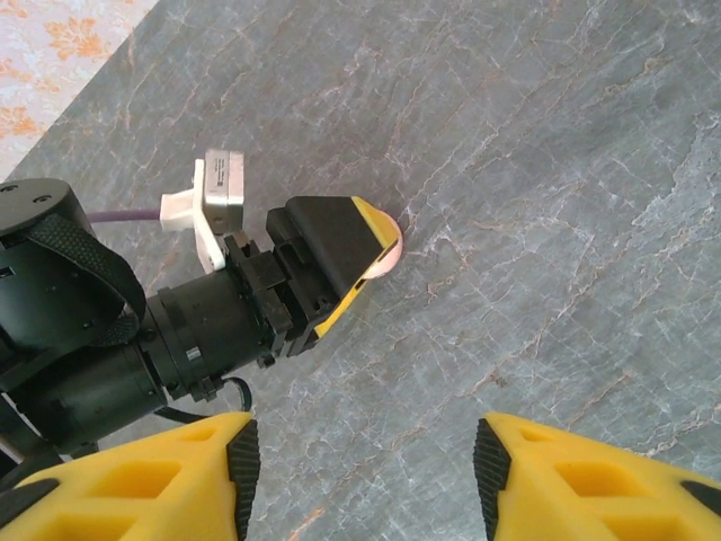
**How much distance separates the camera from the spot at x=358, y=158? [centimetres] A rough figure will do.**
33 cm

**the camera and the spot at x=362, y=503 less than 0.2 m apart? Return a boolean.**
false

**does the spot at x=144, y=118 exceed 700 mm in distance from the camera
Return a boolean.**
false

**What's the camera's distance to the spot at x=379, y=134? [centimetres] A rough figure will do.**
33 cm

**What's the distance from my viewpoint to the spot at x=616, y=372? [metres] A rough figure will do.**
0.25 m

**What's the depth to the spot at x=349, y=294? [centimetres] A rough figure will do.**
24 cm

